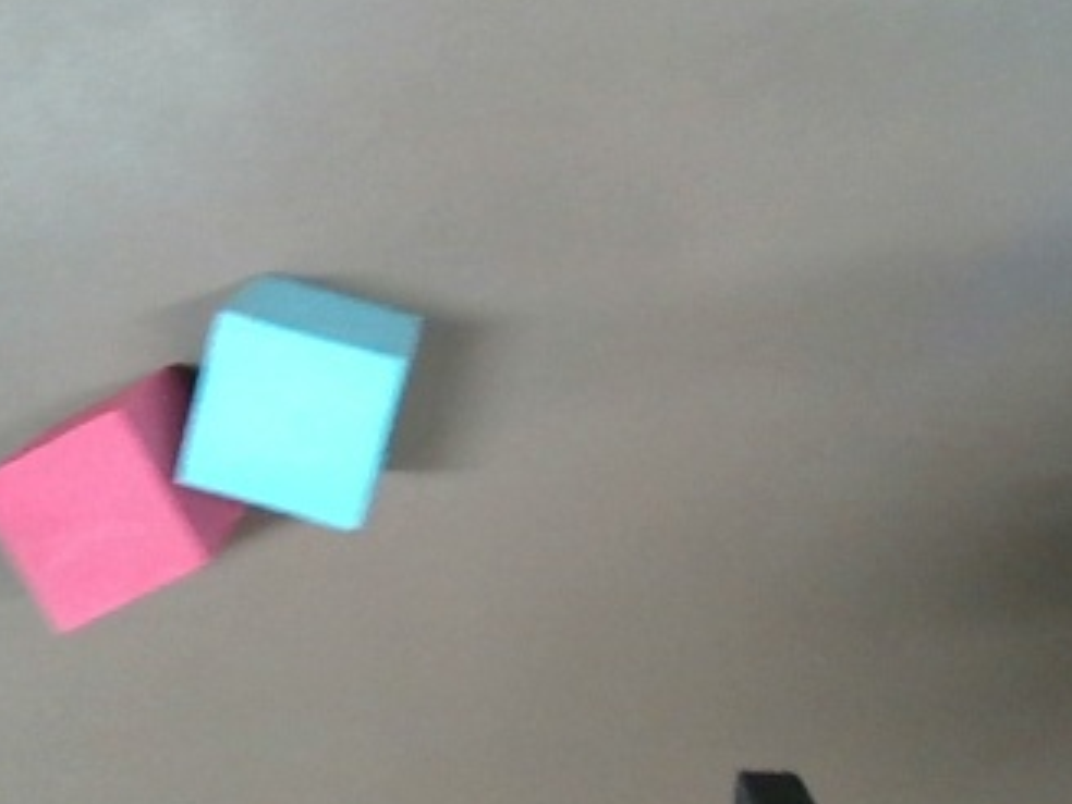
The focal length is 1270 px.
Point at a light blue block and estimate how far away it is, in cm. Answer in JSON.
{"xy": [305, 403], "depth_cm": 39.6}
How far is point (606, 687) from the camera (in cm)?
47.8
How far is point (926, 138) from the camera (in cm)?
42.0
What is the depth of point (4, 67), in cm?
44.0
